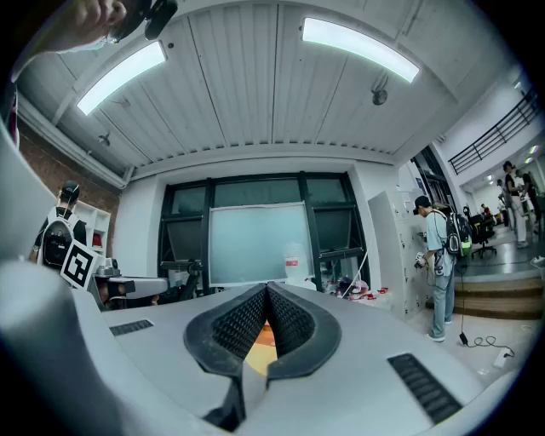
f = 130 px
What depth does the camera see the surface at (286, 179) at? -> 88.1 in
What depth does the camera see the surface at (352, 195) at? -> 81.9 in
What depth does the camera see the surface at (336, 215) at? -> 81.8 in
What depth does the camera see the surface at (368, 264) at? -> 68.9 in
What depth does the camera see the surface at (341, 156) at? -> 76.0 in
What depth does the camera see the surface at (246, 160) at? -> 73.7 in
